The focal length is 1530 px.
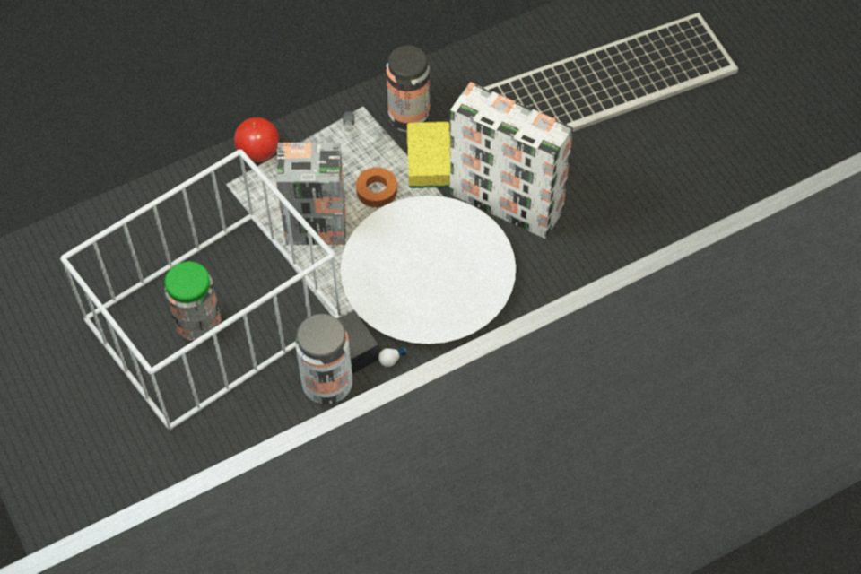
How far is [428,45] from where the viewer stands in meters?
3.289

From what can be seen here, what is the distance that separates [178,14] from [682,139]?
138.0cm

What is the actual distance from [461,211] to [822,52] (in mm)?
676

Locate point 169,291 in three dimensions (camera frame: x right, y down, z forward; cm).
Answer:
(-36.1, 0.6, 211.8)

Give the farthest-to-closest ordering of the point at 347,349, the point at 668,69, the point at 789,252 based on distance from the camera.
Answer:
1. the point at 668,69
2. the point at 347,349
3. the point at 789,252

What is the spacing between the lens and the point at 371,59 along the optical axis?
3.268 meters

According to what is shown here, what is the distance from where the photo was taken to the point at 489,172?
224.3 centimetres

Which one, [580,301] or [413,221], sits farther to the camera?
[413,221]

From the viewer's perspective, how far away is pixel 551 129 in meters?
2.150

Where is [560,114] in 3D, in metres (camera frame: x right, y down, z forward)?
(0.204, -0.272, 2.407)

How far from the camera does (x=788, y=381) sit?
6.923ft

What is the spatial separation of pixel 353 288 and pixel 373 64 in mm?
1129

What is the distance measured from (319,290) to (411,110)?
32.6 centimetres

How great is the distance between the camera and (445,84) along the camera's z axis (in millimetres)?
2461

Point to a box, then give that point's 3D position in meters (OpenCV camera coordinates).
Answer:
(508, 159), at (0.112, -0.183, 2.190)

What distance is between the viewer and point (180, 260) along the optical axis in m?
2.278

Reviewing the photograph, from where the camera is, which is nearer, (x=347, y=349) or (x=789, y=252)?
(x=789, y=252)

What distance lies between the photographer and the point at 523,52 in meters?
2.496
